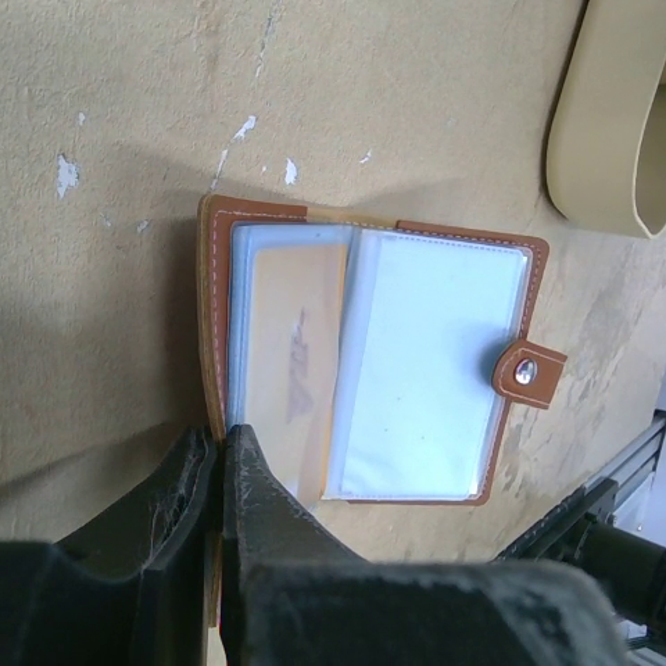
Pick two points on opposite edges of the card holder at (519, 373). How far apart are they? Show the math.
True size ≈ 9.3 cm
Edges: (357, 499), (390, 219)
Apparent size = sqrt((390 - 357)^2 + (499 - 219)^2) = 282 px
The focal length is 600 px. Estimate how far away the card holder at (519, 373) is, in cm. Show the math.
Depth = focal length * true size / apparent size = 600 * 9.3 / 282 = 19.8 cm
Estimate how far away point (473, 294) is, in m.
0.193
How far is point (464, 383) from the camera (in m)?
0.199
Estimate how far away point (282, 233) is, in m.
0.154
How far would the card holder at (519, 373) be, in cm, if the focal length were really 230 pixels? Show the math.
Depth = focal length * true size / apparent size = 230 * 9.3 / 282 = 7.6 cm
